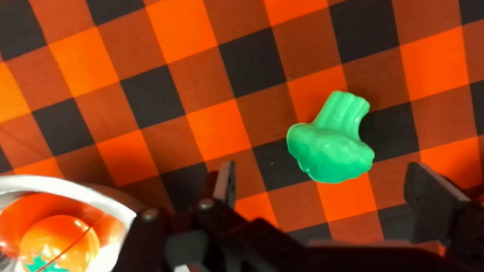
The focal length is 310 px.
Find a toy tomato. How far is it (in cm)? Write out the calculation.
Pixel: (60, 246)
Opposite edges: (27, 231), (86, 269)
Size in pixels = √((86 - 27)² + (269 - 231)²) = 70 px
True size ≈ 5.4 cm
Depth = focal length · true size / size in pixels = 310 · 5.4 / 70 = 23.9 cm
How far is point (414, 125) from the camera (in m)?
0.231
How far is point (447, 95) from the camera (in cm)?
22.4
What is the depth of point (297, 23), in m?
0.219
